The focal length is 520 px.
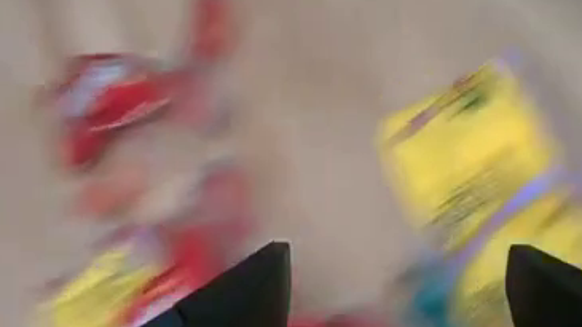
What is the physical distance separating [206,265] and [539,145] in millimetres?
167

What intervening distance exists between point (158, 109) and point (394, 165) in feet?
0.481

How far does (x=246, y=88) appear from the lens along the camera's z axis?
30.7 cm

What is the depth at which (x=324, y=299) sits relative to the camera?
0.246 metres

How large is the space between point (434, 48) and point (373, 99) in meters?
0.042

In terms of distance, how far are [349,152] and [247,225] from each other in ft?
0.215

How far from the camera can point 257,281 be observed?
8.4 cm

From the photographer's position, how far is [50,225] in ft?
1.075

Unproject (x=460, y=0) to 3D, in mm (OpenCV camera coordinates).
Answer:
(92, -89, 273)

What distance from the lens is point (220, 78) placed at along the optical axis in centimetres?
31.5

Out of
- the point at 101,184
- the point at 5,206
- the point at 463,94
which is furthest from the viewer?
the point at 5,206

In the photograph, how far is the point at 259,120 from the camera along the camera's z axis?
29.7cm

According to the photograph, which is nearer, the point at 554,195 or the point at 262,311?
the point at 262,311

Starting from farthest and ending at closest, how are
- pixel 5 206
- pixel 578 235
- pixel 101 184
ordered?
1. pixel 5 206
2. pixel 101 184
3. pixel 578 235

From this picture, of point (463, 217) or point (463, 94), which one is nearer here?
point (463, 217)

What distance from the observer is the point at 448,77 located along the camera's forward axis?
26.1 centimetres

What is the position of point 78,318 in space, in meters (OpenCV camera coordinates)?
(-0.107, 0.079, 0.276)

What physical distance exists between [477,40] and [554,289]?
20.7 cm

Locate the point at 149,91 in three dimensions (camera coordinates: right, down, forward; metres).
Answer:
(-0.083, -0.042, 0.319)

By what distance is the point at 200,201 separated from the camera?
0.925 ft

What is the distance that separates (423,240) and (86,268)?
189mm

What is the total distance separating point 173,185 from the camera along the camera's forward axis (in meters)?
0.295

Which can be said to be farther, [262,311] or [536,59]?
[536,59]
